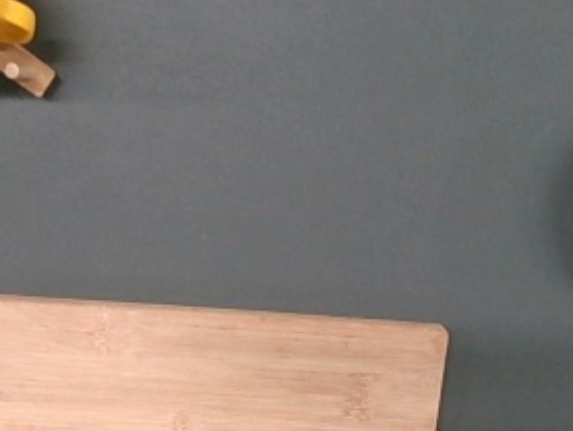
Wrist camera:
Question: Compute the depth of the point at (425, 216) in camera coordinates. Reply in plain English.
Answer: It's roughly 22.0 in from the lens.

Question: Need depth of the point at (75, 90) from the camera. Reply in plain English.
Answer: 21.2 in, roughly.

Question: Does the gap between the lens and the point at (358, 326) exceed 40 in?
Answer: No.

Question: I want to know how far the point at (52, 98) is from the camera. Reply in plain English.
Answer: Close to 21.1 in.

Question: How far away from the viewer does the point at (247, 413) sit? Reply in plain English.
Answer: It's about 21.8 in away.

